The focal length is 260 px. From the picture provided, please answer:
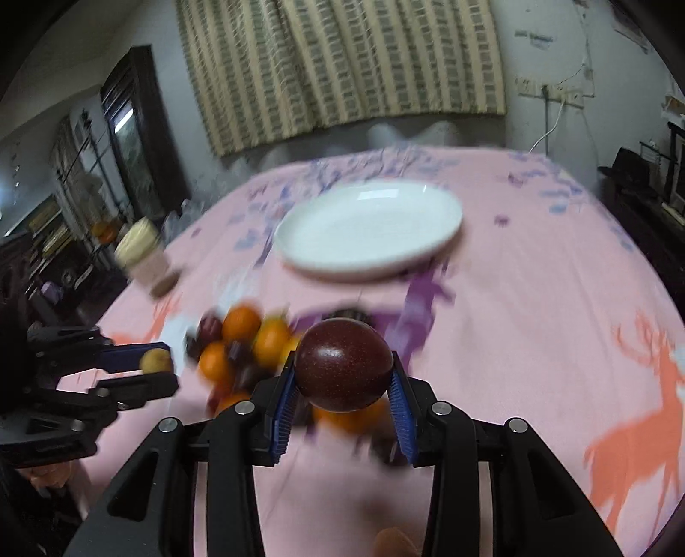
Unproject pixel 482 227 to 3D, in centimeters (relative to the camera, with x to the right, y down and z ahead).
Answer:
(18.6, -8.6, 31.2)

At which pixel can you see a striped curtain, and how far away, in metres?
(343, 64), 0.728 metres

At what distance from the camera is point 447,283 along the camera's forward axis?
9.97 inches

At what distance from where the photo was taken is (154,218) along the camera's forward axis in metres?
1.433

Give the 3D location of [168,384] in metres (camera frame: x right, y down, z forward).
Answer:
(-0.102, 0.054, 0.121)

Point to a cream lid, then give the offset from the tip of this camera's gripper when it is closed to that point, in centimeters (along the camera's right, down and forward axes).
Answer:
(140, 253), offset (-31.9, -9.6, 19.0)

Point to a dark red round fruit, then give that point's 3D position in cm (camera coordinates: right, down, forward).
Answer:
[343, 364], at (0.0, 2.7, 9.4)

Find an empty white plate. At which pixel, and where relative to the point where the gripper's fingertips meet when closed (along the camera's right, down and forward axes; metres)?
(368, 227), offset (0.034, -0.127, 0.236)

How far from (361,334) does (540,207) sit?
15.64 inches

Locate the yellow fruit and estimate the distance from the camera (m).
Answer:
(156, 361), 0.126 m

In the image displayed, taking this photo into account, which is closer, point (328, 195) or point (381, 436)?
point (381, 436)

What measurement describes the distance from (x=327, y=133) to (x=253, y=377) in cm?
117.3

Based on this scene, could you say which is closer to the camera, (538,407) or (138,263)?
(538,407)

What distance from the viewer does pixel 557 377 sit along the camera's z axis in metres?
0.145

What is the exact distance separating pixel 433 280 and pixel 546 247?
0.532ft

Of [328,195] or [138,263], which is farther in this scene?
[328,195]

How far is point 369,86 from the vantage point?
2.754 ft

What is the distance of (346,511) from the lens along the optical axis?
0.122 m

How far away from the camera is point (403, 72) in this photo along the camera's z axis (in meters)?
0.721

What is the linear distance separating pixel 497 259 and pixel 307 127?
929 millimetres

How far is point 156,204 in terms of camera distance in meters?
1.346

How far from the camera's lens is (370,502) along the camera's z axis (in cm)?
12.4
